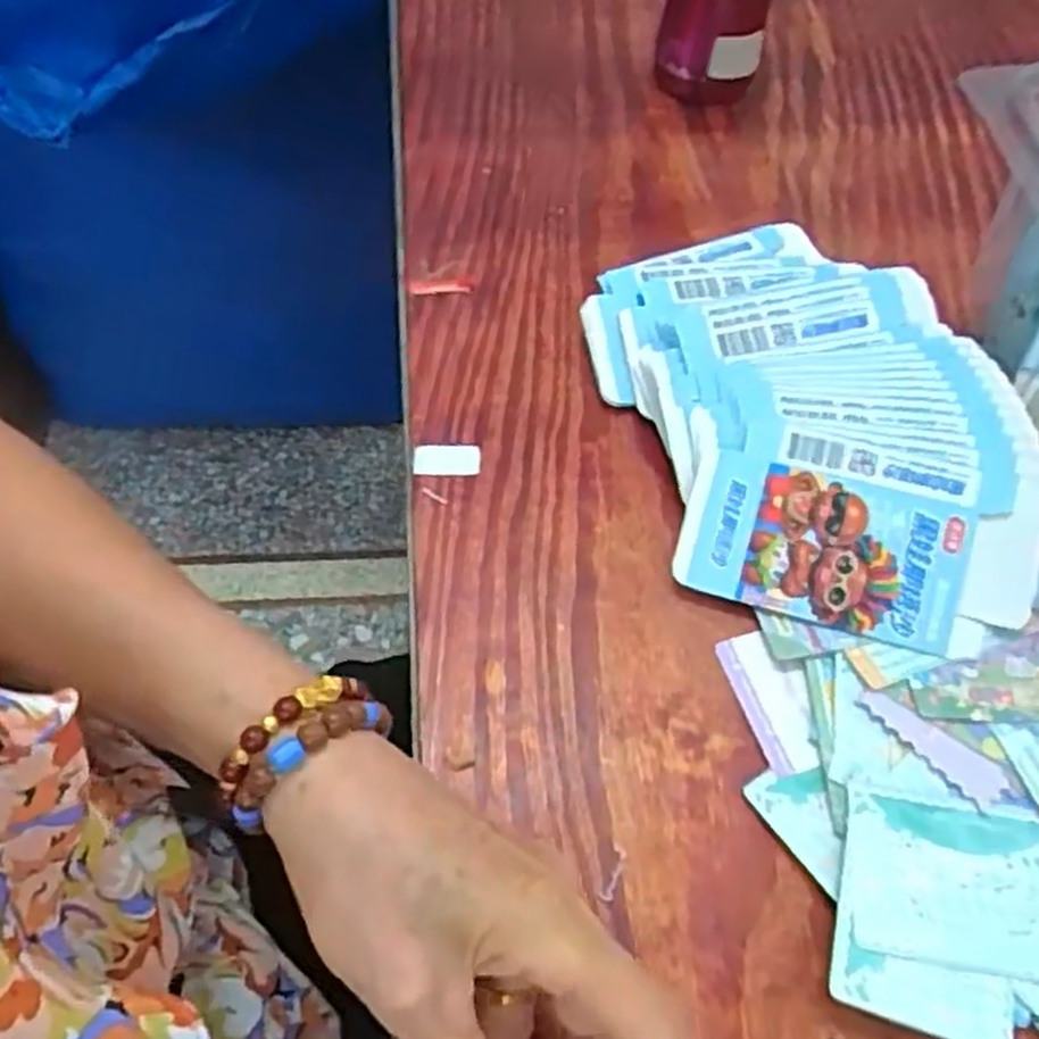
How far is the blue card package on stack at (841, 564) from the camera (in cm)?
39.8
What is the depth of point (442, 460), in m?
0.450
